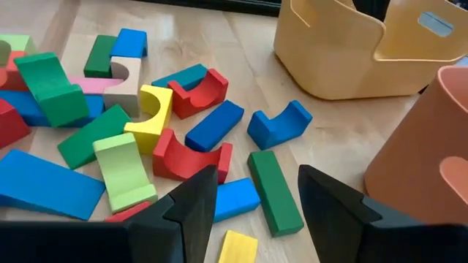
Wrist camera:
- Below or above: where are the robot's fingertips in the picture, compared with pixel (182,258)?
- The robot's fingertips appear above pixel (182,258) in the picture.
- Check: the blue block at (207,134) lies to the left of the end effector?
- yes
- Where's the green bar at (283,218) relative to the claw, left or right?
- Going by the photo, right.
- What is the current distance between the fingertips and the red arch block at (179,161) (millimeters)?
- Around 110 mm to the red arch block at (179,161).
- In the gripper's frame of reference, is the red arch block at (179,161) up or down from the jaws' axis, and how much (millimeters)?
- The up/down offset of the red arch block at (179,161) from the tool axis, in the gripper frame, is 40 mm down.
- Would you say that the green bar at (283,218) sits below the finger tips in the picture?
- Yes.
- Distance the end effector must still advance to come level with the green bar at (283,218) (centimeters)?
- I'd say 5.3 cm.
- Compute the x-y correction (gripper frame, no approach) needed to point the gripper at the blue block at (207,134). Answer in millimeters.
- To center the blue block at (207,134) on the tool axis, the gripper moves 38 mm left and 26 mm down.
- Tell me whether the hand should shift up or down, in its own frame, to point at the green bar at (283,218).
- In gripper coordinates, the vertical direction toward the green bar at (283,218) is down.
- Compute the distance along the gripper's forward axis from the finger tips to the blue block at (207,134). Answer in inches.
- 4.5 in.
